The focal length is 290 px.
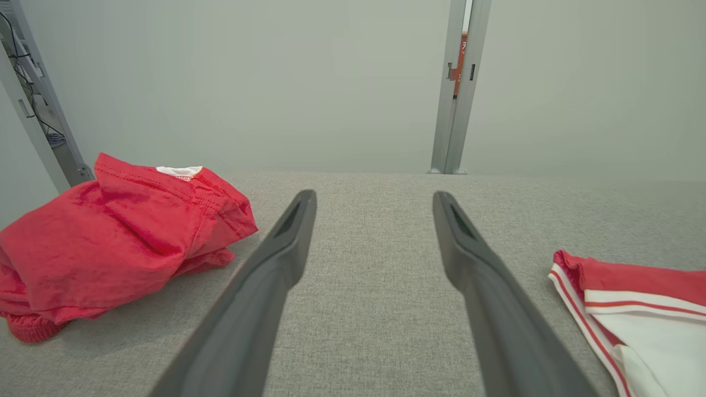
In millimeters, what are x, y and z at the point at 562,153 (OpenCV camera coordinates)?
(543, -116, 715)

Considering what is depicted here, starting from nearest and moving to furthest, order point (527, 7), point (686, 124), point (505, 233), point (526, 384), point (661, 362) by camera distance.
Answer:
point (526, 384) < point (661, 362) < point (505, 233) < point (527, 7) < point (686, 124)

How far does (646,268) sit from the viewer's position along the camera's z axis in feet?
0.724

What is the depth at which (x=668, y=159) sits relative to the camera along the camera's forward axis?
70.4 cm

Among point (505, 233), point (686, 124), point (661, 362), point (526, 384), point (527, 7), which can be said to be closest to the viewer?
point (526, 384)

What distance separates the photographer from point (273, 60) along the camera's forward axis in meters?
0.647

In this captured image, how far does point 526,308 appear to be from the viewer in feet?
0.208

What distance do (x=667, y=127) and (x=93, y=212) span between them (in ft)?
3.597

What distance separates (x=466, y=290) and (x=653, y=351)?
237mm

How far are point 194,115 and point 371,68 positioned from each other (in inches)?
18.03

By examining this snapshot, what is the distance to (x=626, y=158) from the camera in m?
0.710

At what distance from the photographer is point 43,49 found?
656 millimetres

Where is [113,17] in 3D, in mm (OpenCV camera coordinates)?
(-533, -402, 615)

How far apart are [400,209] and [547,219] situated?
6.77 inches

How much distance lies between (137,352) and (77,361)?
0.144ft

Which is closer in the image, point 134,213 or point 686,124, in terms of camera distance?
point 134,213

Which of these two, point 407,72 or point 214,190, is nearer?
point 214,190

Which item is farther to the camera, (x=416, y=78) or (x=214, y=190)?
(x=416, y=78)

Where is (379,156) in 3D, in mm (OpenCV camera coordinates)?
(71, -111, 754)

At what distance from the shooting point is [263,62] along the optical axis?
2.133 feet

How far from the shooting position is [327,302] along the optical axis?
242 mm

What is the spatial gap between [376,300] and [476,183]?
268 millimetres

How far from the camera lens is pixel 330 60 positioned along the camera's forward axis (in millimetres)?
639
